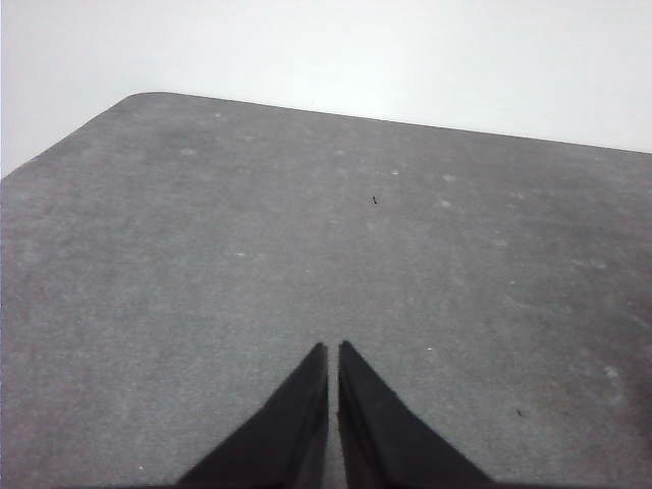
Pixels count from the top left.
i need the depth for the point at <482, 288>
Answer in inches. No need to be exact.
approximately 14 inches
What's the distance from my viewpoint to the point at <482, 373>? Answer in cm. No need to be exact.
approximately 29 centimeters
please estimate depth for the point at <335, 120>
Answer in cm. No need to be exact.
approximately 68 centimeters
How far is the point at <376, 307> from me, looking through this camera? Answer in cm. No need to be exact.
approximately 33 centimeters
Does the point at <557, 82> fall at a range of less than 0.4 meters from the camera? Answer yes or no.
no
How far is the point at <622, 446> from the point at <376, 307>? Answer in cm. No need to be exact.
approximately 16 centimeters
